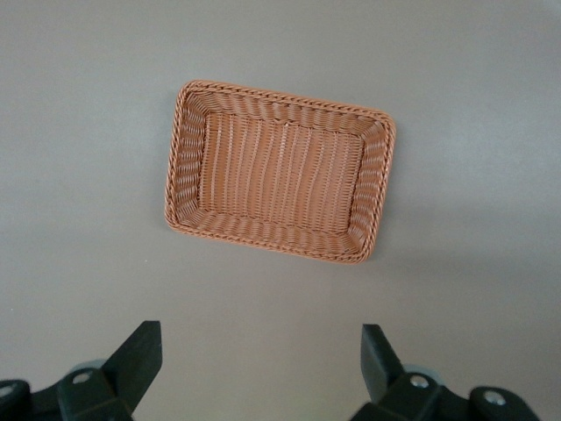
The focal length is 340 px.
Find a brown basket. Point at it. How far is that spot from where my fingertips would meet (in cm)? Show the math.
Where the fingertips would meet: pixel (261, 342), depth ≈ 16.4 cm
Brown basket: pixel (279, 171), depth ≈ 59.1 cm
Forward = object depth − fingertip depth = 59.1 − 16.4 = 42.7 cm
Right of the fingertips ≈ 0.3 cm
Down from the fingertips ≈ -13.6 cm
Distance = √(forward² + right² + down²) = √(42.7² + 0.3² + (-13.6)²) = 44.8 cm
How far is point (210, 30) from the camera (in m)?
0.572
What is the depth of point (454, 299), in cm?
61.3
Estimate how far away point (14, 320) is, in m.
0.669
